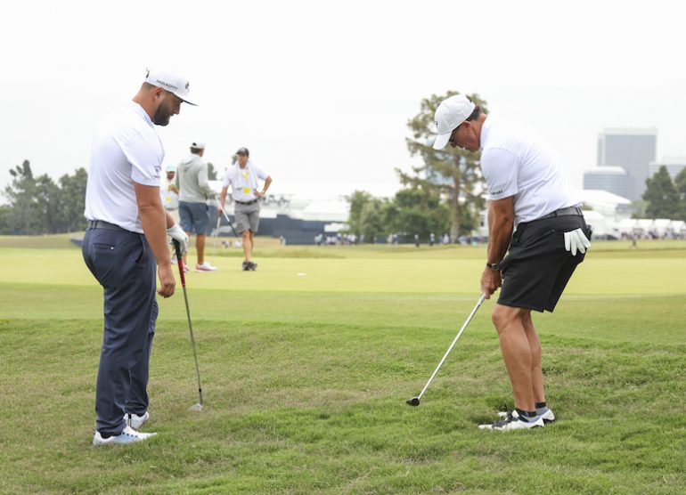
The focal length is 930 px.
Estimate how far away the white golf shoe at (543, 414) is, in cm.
569.1
